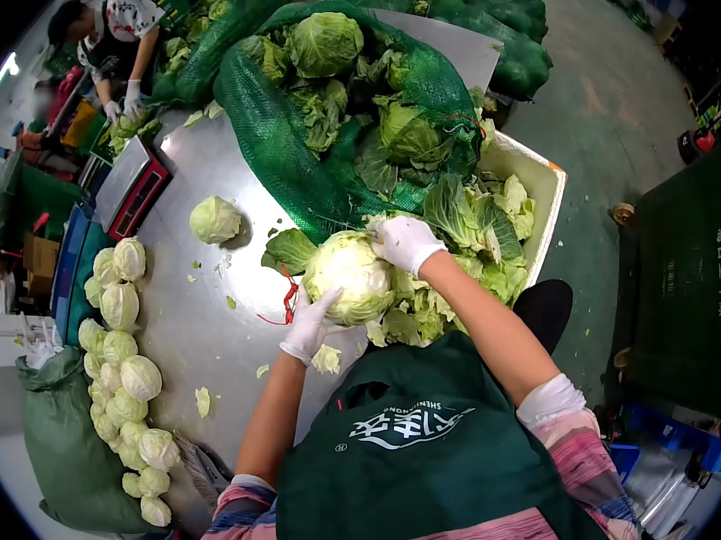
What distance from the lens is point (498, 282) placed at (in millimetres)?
582

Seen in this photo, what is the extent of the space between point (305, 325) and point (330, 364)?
0.18 m

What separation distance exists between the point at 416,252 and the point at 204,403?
643mm

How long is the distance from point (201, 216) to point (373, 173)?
1.309 ft

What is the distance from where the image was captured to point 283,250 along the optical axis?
60.6cm

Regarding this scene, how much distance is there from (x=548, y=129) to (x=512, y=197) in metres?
1.76

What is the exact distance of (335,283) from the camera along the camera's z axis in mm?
433

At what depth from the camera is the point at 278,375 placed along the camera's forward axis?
14.74 inches

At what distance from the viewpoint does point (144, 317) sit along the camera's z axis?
0.66 metres

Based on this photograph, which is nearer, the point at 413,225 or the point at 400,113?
the point at 413,225

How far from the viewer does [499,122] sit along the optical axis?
1.19m

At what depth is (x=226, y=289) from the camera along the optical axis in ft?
2.03

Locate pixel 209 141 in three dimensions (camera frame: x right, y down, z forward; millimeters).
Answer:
(-476, -406, 709)

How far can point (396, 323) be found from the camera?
2.024 feet

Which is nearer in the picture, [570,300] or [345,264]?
[345,264]

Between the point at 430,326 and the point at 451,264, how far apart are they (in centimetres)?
32.4

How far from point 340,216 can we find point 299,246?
0.12m

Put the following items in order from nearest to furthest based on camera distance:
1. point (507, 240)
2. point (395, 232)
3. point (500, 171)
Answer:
point (395, 232)
point (507, 240)
point (500, 171)

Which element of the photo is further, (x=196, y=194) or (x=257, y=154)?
(x=196, y=194)

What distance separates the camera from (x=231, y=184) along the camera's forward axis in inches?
26.34

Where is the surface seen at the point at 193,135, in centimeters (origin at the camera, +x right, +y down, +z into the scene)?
(-56.8, -45.7, 73.0)

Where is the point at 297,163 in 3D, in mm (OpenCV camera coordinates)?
(-113, -192, 466)

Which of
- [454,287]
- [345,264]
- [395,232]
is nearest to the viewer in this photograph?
[454,287]
